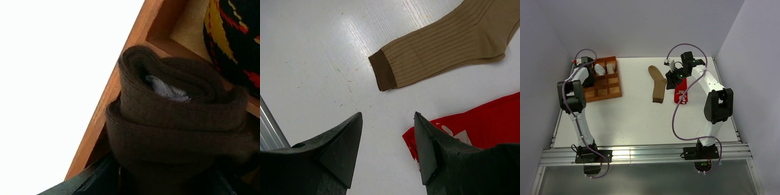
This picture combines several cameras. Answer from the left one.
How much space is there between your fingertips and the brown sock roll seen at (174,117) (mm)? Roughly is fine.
56 mm
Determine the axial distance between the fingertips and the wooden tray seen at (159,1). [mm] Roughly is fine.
22 mm
